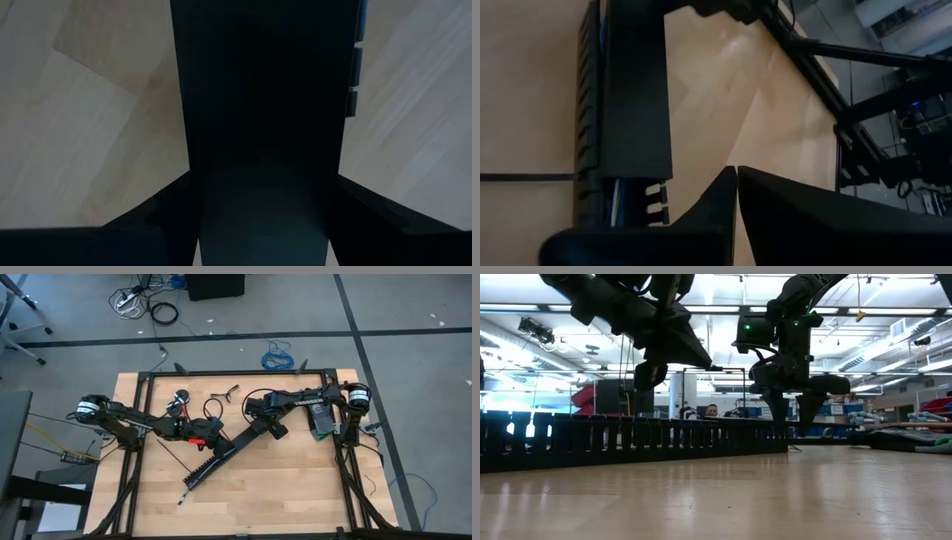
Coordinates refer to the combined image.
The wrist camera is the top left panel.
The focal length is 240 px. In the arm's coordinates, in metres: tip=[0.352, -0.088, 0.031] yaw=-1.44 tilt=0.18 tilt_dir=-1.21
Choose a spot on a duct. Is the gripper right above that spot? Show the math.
Duct: at (257, 96)
Spot straight below the gripper: (261, 174)
Error right in the image ≈ -0.010 m
Error up in the image ≈ 0.040 m
Image right, in the arm's axes = (cos(yaw), sin(yaw)) = (cos(-1.44), sin(-1.44)) = (0.130, -0.991)
Image up, in the arm's axes = (-sin(yaw), cos(yaw)) = (0.991, 0.130)
Move = error right × image right + error up × image up = -0.010 × (0.130, -0.991) + 0.040 × (0.991, 0.130) = (0.038, 0.015) m
New position = tip + move = (0.352, -0.088) + (0.038, 0.015) = (0.390, -0.073) m
Distance to move = √(0.038² + 0.015²) = 0.041 m
Lined up (within 0.02 m)? 0.041 ≥ 0.02, so no
